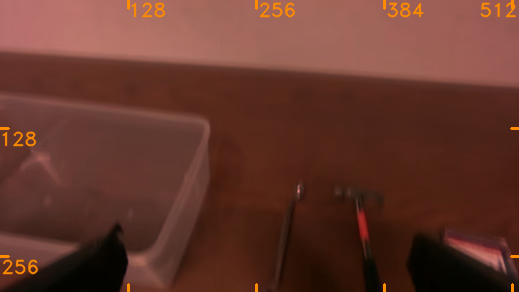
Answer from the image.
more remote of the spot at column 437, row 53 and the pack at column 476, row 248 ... The spot at column 437, row 53
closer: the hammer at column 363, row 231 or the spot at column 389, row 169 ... The hammer at column 363, row 231
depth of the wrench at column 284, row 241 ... 35.8 centimetres
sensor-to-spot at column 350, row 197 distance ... 40.4 centimetres
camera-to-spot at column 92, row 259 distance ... 8.0 centimetres
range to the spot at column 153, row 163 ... 42.7 centimetres
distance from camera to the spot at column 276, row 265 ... 33.7 centimetres
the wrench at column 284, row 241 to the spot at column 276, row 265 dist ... 3.1 centimetres
